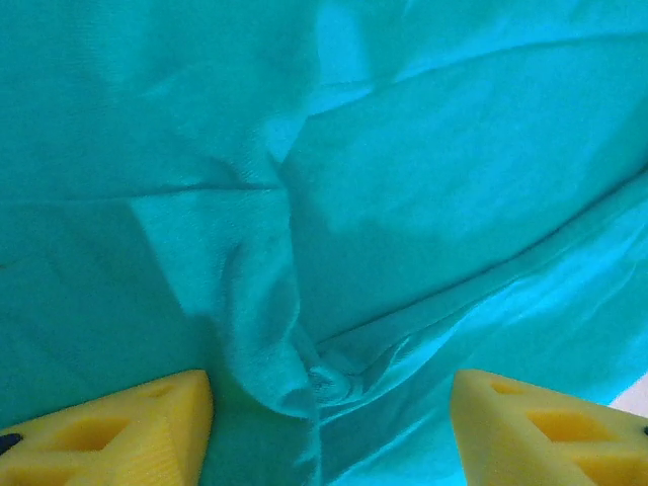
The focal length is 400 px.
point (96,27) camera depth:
8 centimeters
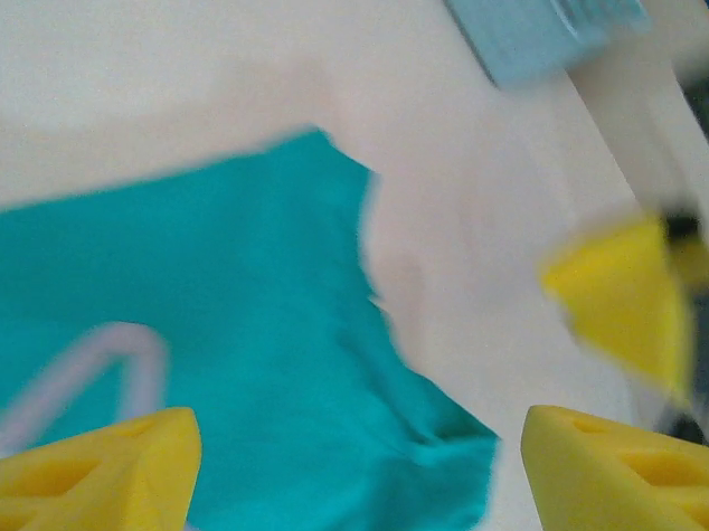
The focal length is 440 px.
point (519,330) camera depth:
34 centimeters
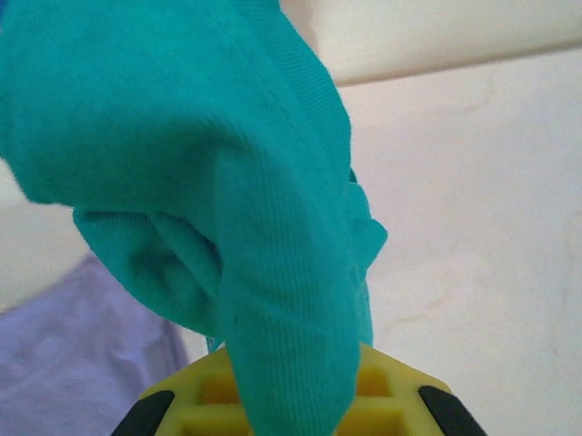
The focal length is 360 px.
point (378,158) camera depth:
41 centimeters
